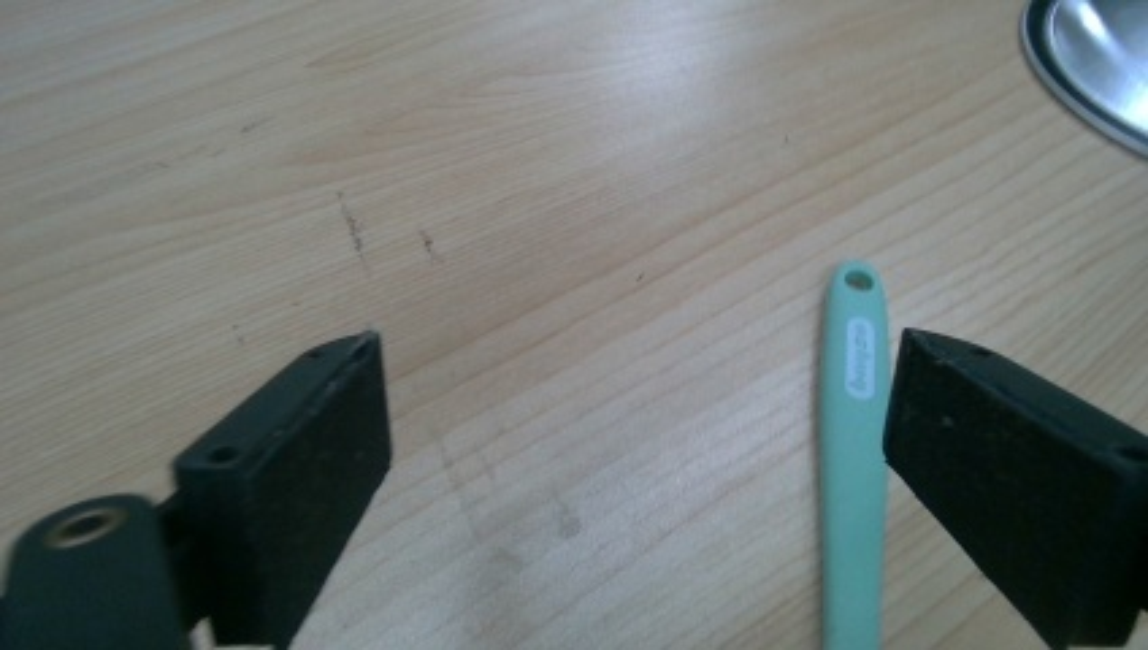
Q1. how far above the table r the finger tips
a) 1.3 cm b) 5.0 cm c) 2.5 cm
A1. b)

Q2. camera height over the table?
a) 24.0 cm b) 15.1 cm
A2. b)

